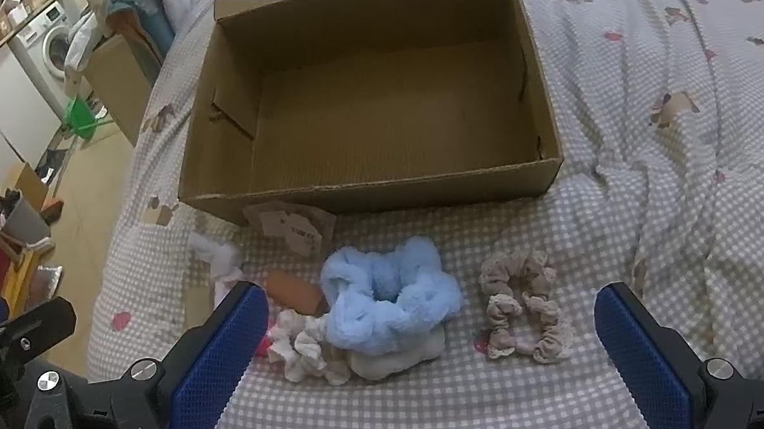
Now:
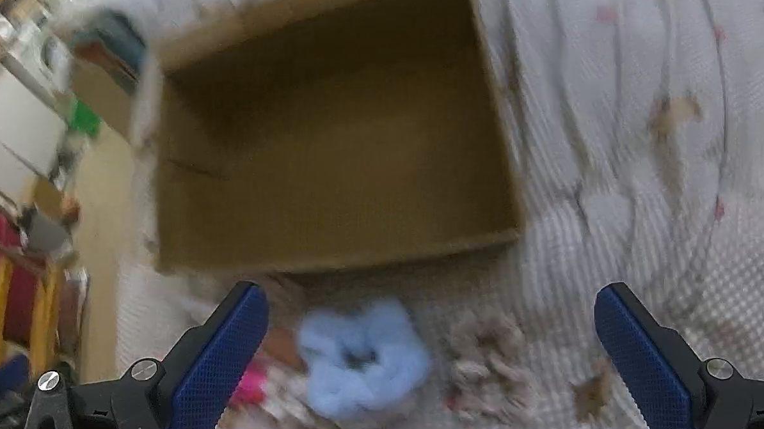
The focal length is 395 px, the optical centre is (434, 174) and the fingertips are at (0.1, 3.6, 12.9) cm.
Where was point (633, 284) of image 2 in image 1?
[651, 232]
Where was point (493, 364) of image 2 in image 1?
[525, 301]
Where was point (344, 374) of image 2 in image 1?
[372, 302]
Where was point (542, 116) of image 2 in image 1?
[560, 106]
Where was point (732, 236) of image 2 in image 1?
[734, 194]
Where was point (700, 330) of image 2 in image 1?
[718, 269]
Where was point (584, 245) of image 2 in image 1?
[606, 199]
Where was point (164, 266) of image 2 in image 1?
[186, 193]
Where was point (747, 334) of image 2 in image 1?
[761, 271]
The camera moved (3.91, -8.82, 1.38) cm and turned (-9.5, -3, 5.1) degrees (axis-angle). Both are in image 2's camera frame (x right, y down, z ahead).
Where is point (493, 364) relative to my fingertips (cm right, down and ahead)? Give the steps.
In image 1: (525, 301)
Lens distortion: too large to triangulate
Depth by eye ≈ 23.4 cm
Right of the camera ≈ 3.8 cm
Down from the camera ≈ 12.4 cm
From the fingertips = (right, down, depth) - fingertips = (3.8, 12.4, 23.4) - (0.1, 3.6, 12.9) = (3.7, 8.8, 10.5) cm
Would closing now pinch that exact spot? no
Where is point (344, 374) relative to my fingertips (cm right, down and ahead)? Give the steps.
In image 1: (372, 302)
Lens distortion: too large to triangulate
Depth by eye ≈ 22.8 cm
Right of the camera ≈ -5.8 cm
Down from the camera ≈ 13.0 cm
From the fingertips = (right, down, depth) - fingertips = (-5.8, 13.0, 22.8) - (0.1, 3.6, 12.9) = (-5.9, 9.4, 9.9) cm
Would closing now pinch that exact spot? no
